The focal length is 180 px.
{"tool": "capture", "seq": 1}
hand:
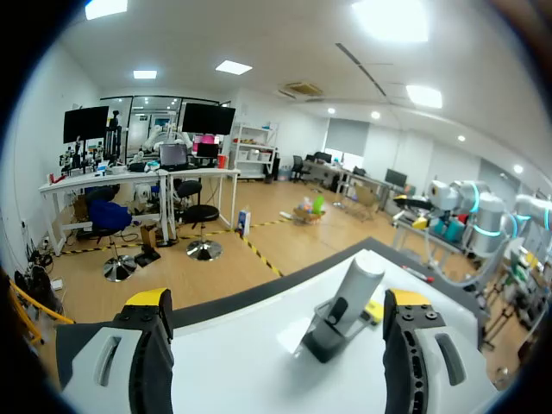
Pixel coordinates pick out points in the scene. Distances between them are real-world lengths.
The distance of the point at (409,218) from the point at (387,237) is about 5.9ft.
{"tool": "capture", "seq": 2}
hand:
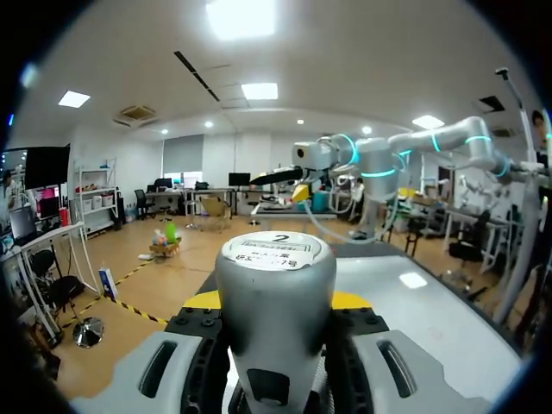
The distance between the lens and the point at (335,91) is 8.4ft.
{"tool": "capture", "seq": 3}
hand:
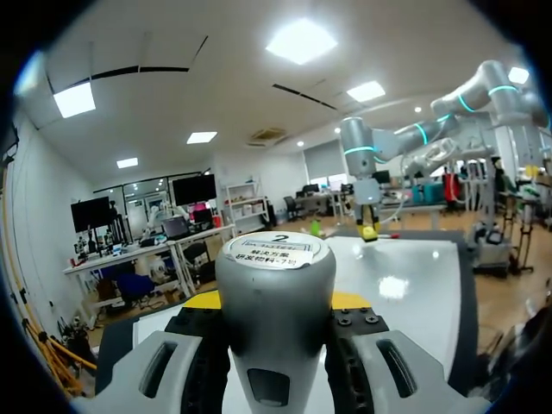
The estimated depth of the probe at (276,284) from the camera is 0.2ft.
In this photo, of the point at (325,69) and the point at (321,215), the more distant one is the point at (321,215).
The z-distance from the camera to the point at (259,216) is 17.9ft.
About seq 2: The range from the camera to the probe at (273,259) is 0.2ft.
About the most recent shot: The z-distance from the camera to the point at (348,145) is 1.7ft.
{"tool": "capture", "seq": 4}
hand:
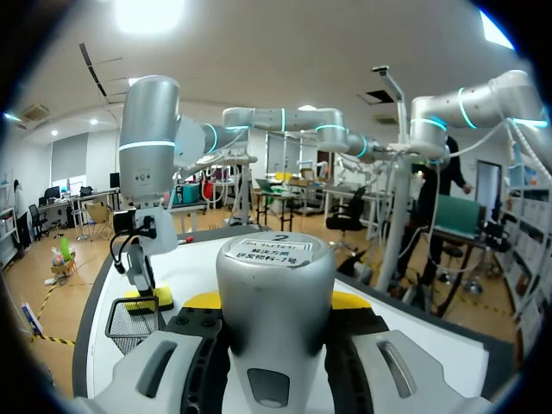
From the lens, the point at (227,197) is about 14.6ft away.
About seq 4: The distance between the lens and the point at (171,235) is 0.9ft.
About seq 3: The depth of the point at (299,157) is 20.3ft.
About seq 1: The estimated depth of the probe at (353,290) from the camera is 0.7ft.
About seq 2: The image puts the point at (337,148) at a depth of 1.5ft.
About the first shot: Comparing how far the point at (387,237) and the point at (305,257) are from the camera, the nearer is the point at (305,257).
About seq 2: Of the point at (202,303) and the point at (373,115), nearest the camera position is the point at (202,303).
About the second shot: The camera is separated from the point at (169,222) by 13.1ft.
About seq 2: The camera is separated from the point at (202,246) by 8.7ft.
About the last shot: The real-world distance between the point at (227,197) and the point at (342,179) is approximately 9.1ft.
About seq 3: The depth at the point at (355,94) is 8.5ft.
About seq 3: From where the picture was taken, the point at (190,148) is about 13.2ft away.
